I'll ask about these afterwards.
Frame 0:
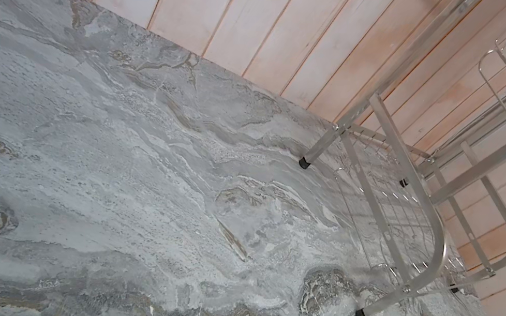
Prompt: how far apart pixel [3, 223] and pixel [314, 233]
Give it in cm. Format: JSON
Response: {"answer_cm": 31.9}

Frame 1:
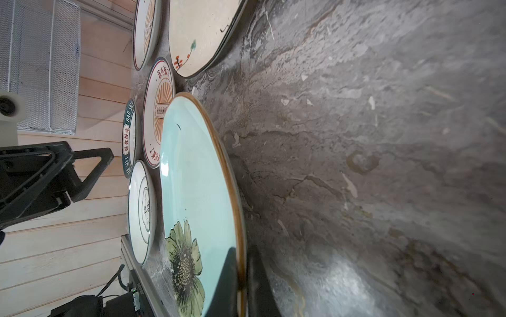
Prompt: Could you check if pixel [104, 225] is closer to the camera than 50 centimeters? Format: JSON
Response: {"answer": false}

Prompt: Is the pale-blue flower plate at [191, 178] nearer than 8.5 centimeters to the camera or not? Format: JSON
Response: {"answer": false}

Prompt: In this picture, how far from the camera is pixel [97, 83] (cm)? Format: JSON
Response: {"answer_cm": 60.6}

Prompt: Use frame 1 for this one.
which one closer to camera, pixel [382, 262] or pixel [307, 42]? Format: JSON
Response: {"answer": "pixel [382, 262]"}

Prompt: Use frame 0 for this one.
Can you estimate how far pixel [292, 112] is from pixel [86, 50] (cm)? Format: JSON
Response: {"answer_cm": 30.6}

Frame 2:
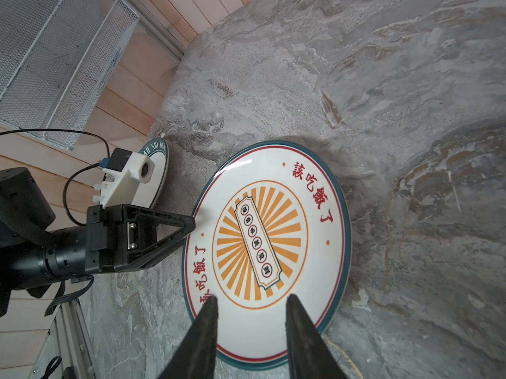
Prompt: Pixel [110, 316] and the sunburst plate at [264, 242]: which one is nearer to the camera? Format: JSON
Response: {"answer": "sunburst plate at [264, 242]"}

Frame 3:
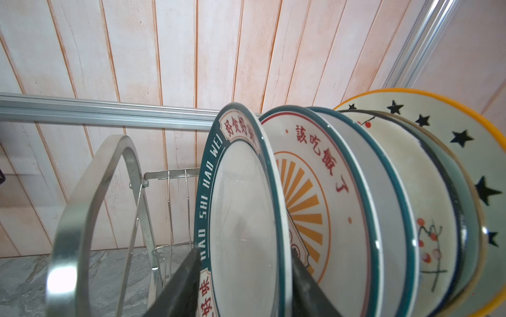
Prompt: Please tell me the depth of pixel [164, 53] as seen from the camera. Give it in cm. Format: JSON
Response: {"answer_cm": 30.9}

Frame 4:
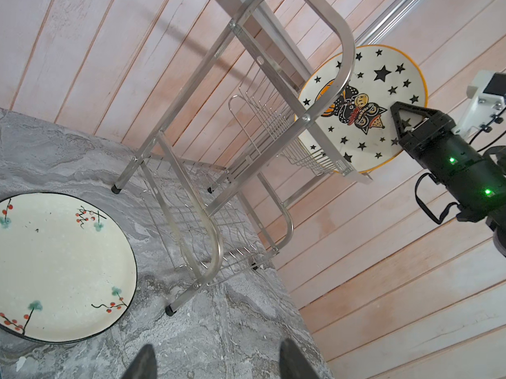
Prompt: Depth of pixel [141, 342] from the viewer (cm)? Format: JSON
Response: {"answer_cm": 35.2}

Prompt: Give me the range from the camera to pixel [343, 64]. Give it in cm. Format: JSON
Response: {"answer_cm": 30.6}

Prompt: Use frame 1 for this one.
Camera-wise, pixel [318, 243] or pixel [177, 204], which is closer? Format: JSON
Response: {"answer": "pixel [318, 243]"}

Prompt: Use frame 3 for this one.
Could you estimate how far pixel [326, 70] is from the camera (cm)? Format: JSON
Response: {"answer_cm": 36.7}

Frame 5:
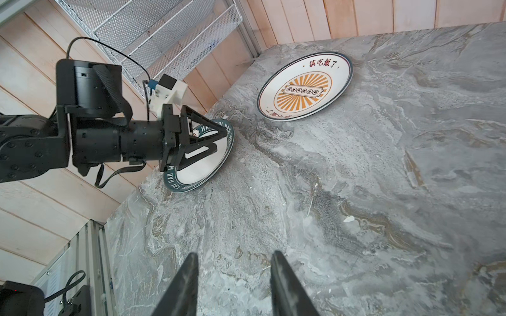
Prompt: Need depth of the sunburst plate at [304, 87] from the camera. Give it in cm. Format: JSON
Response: {"answer_cm": 46.7}

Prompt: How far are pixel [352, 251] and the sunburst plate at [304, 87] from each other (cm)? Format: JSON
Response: {"answer_cm": 32.1}

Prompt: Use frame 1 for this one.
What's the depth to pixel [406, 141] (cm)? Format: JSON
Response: {"answer_cm": 8.1}

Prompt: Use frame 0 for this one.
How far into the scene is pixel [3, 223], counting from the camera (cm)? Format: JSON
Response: {"answer_cm": 27.3}

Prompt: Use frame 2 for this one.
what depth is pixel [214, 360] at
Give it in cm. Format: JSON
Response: {"answer_cm": 6.1}

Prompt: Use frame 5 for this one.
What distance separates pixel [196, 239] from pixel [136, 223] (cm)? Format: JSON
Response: {"answer_cm": 19.5}

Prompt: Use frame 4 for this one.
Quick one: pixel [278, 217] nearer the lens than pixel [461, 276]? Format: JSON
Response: {"answer": false}

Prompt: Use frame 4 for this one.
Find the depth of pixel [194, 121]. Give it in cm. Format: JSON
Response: {"answer_cm": 68.8}

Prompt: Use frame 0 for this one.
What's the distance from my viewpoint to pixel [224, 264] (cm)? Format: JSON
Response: {"answer_cm": 34.9}

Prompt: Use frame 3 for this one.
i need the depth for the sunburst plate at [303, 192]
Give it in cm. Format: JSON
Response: {"answer_cm": 15.4}

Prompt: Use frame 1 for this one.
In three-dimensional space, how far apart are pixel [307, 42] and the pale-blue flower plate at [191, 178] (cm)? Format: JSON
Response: {"answer_cm": 14.5}

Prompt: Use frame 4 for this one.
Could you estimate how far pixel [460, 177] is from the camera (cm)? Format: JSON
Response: {"answer_cm": 42.9}

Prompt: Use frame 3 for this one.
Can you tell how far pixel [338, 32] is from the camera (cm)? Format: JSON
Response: {"answer_cm": 33.5}

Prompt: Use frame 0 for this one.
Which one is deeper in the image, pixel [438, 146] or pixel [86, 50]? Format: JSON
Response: {"answer": "pixel [438, 146]"}

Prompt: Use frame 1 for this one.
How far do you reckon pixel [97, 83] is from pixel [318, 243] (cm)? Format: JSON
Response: {"answer_cm": 78.3}

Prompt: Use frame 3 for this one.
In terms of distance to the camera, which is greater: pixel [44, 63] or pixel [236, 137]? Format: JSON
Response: {"answer": "pixel [44, 63]"}

